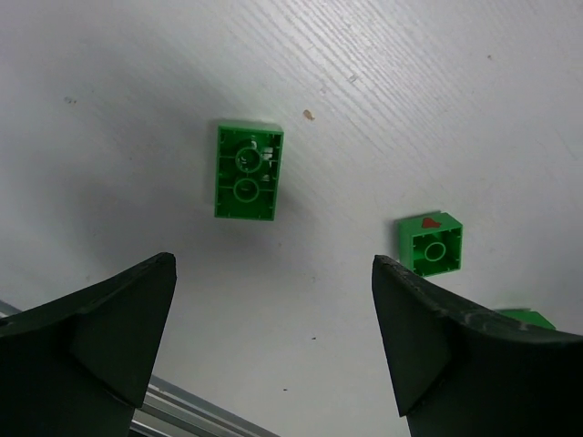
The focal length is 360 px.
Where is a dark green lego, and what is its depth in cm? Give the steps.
Location: (250, 147)
Endpoints: (217, 169), (279, 172)
Apparent size = sqrt((279 - 217)^2 + (172 - 169)^2) = 62 px
True size: about 3.1 cm
Distance from the camera = focal length * true size / apparent size = 360 * 3.1 / 62 = 18.0 cm
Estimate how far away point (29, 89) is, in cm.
17.3
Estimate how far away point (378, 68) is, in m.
0.186
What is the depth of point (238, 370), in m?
0.264
